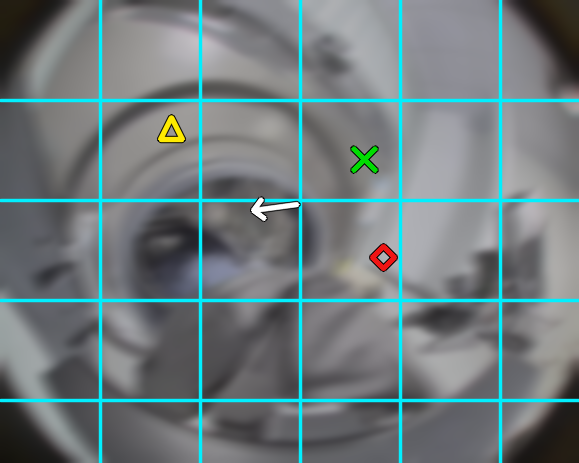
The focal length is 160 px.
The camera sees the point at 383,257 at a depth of 83in.
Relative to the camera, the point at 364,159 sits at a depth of 10in.
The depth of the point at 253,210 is 20in.
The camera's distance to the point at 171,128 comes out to 4in.
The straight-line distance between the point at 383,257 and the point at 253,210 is 89in.
